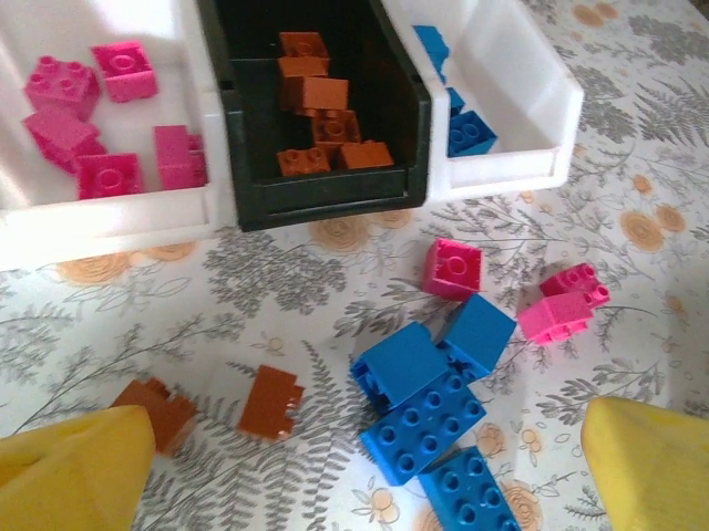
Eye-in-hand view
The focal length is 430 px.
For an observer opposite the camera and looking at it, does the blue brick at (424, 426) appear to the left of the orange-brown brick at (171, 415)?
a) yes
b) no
a
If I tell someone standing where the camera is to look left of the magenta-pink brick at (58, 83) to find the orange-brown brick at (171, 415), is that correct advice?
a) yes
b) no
b
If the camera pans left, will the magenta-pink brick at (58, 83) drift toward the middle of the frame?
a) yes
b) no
a
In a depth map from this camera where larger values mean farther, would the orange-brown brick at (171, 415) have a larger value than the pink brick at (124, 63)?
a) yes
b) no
b
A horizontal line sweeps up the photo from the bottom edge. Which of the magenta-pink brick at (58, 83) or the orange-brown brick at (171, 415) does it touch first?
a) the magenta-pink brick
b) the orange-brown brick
b
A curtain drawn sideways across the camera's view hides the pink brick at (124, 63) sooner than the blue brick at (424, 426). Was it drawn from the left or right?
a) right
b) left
b
